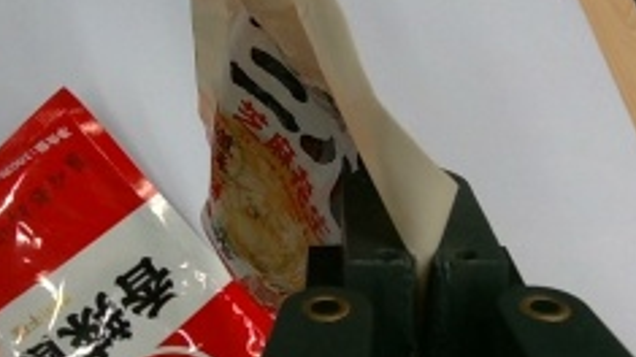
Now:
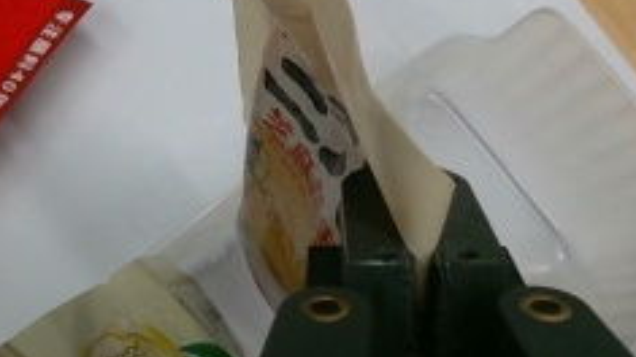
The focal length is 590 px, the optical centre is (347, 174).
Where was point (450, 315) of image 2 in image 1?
on the gripper
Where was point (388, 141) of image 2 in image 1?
moved
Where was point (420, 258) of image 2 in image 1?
on the gripper
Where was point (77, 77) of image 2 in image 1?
out of view
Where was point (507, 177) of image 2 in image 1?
out of view
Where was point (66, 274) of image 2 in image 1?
out of view
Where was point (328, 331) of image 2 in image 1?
on the gripper
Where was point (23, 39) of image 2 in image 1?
out of view
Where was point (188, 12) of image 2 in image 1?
out of view
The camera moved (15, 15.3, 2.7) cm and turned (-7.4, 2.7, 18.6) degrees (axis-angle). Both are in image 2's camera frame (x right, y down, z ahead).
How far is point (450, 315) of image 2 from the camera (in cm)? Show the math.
In image 1: it moves with the camera, so can't triangulate
Depth ≈ 7.8 cm
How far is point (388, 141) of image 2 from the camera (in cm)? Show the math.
In image 1: it moved, so can't triangulate
Depth ≈ 8.9 cm
